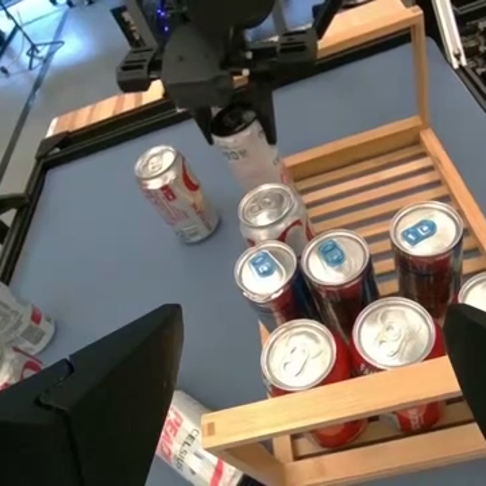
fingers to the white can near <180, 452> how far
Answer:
31.4 centimetres
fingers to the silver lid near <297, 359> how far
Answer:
20.0 centimetres
